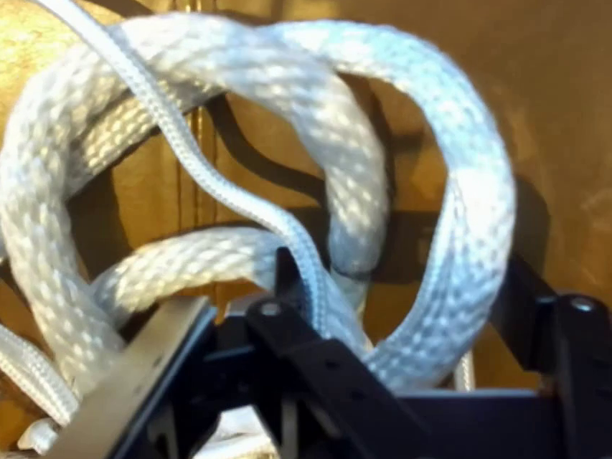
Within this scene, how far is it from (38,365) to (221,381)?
0.271ft

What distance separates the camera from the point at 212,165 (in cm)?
16.2

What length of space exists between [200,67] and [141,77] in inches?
0.62

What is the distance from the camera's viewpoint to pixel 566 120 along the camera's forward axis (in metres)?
0.155

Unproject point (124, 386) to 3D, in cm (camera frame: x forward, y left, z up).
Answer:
(9.5, 3.3, -2.8)

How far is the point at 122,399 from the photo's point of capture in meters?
0.091

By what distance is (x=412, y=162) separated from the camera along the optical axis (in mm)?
161

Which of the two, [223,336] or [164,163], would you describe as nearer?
[223,336]

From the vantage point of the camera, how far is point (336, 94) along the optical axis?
13.6 centimetres

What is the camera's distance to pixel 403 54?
132mm

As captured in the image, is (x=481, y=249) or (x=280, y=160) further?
(x=280, y=160)

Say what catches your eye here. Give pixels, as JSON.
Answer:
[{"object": "rope", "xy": [463, 249]}]

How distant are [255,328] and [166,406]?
25 mm

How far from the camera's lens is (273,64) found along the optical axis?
0.133m

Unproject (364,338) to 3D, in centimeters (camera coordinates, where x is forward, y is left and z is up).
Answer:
(15.7, -1.7, -3.2)

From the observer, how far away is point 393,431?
78 millimetres

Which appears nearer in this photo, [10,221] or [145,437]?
[145,437]

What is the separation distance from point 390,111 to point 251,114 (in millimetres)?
42
